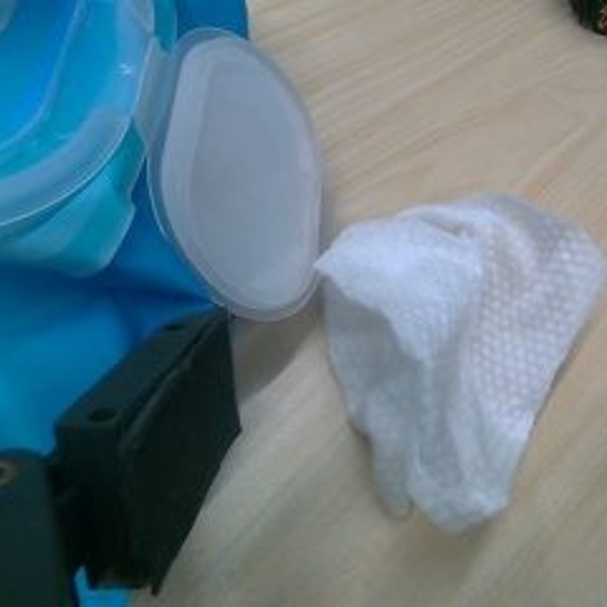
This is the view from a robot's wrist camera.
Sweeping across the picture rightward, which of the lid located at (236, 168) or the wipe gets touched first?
the lid
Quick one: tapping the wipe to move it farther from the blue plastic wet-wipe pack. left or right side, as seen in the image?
left
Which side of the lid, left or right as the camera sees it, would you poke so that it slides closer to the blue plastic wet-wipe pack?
right
